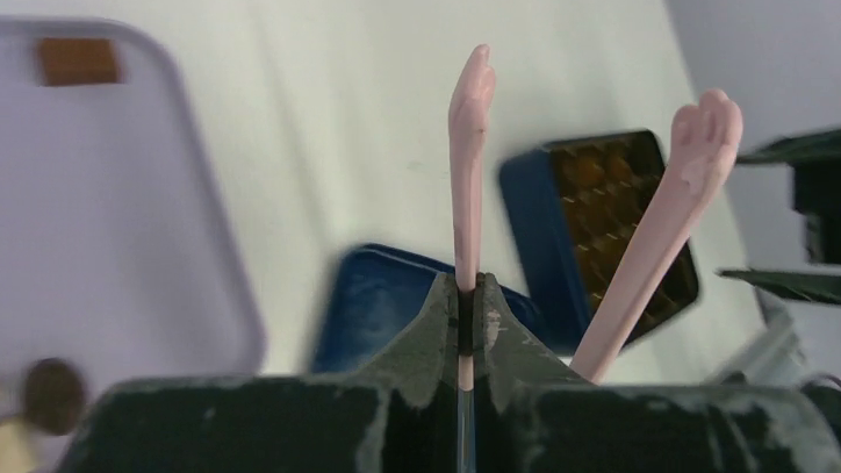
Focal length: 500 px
What is the longest measurement of the dark round seen at 55,394 in millimetres? Roughly is fine. 34
